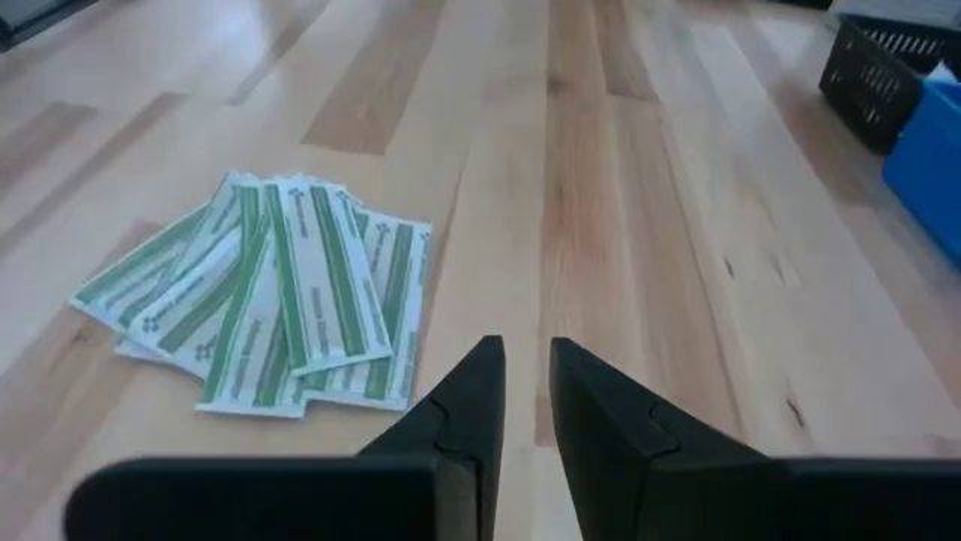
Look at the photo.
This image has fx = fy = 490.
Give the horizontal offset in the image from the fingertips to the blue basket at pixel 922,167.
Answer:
25 cm to the right.
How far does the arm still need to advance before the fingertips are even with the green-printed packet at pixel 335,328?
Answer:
Looks like 7 cm.
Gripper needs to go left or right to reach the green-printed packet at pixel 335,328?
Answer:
Left.
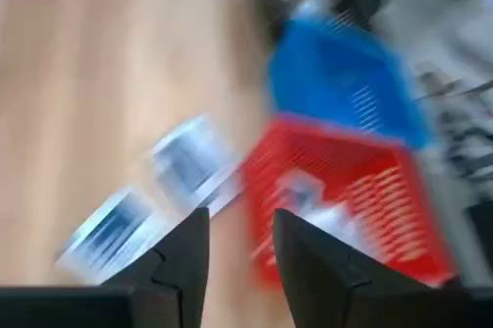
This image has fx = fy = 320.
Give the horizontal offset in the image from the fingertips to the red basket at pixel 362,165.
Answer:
13 cm to the right.
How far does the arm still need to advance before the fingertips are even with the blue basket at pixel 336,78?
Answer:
Looks like 28 cm.
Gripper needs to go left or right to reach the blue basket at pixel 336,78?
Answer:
Right.
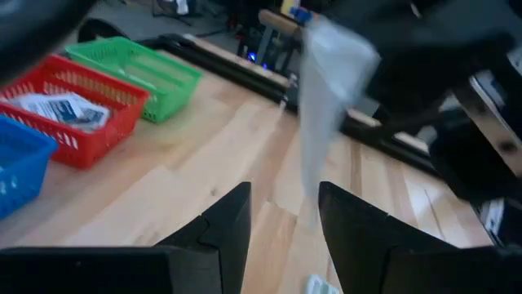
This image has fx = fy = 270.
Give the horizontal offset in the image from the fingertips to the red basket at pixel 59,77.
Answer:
26 cm to the left.
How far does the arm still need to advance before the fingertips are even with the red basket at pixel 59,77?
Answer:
Looks like 24 cm.
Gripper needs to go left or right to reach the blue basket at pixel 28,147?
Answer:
Left.
